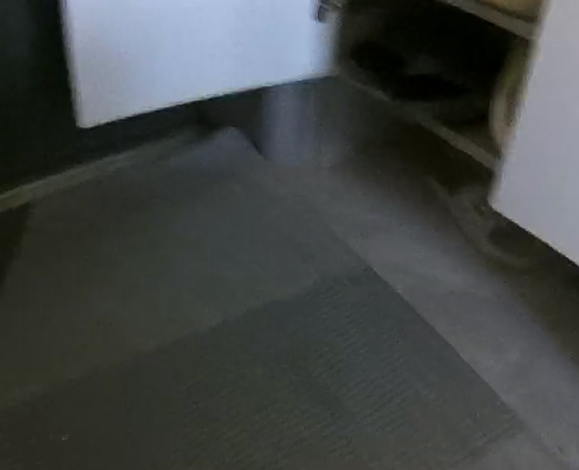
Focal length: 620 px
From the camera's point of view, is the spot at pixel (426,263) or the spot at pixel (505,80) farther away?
The spot at pixel (426,263).
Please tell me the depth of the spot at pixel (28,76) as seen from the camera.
~87.9 cm.
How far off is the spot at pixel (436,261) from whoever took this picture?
~86.6 cm.
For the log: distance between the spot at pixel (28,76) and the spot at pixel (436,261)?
~67.1 cm.
